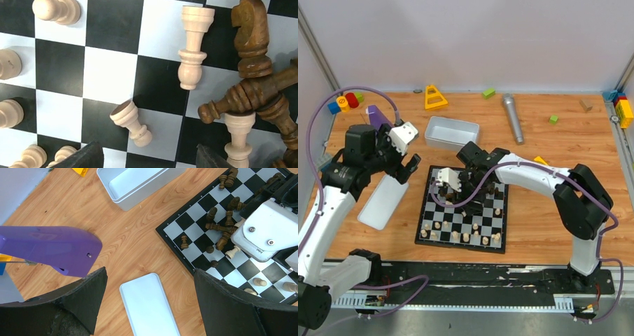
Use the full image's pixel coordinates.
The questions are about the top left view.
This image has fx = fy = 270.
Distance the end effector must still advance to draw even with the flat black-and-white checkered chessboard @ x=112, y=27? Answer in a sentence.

The axial distance from the jaws to the flat black-and-white checkered chessboard @ x=112, y=27 is 54 mm.

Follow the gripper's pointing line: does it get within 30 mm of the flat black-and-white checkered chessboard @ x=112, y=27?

No

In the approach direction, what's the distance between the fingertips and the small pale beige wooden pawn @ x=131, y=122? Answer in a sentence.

Depth-wise, along the approach, the small pale beige wooden pawn @ x=131, y=122 lies in front of the fingers by 16 mm.

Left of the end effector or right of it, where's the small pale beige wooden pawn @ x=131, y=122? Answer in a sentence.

To reach the small pale beige wooden pawn @ x=131, y=122, the hand has to go left.

